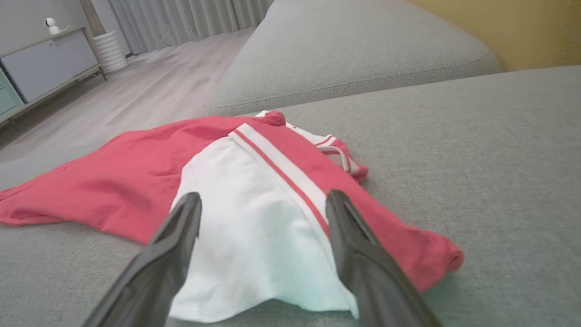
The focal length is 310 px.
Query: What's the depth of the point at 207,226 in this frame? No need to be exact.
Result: 0.19 m
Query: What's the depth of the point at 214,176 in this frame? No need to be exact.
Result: 0.22 m
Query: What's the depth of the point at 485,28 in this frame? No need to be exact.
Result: 0.63 m
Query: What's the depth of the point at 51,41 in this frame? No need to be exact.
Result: 2.17 m
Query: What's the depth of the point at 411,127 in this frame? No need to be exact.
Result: 0.30 m
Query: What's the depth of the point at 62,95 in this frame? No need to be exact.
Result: 2.64 m
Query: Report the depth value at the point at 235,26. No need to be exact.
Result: 3.52 m
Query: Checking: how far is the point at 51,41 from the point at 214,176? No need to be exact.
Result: 2.79 m
